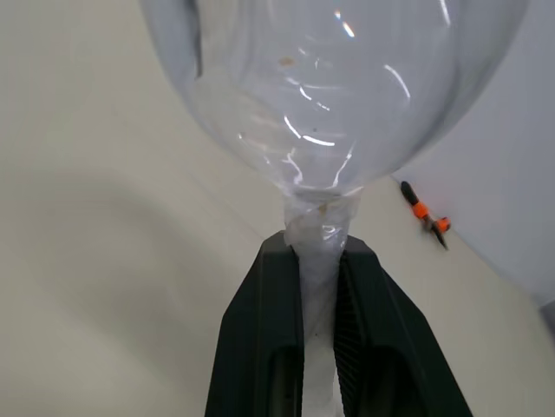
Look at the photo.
**Can you tell how far the spot at pixel 343,220 is from the camera?
(A) 35 mm
(B) 73 mm**
B

**depth of the spot at pixel 283,233
(A) 43 mm
(B) 174 mm
(C) 87 mm**
C

**At what distance from the camera does the spot at pixel 291,194 appear?
(A) 252 mm
(B) 72 mm
(C) 134 mm
(D) 473 mm**
B

**What's the depth of the spot at pixel 411,336 in this frame?
(A) 31 mm
(B) 62 mm**
B

**What's the camera depth reading for the spot at pixel 391,288?
(A) 70 mm
(B) 124 mm**
A

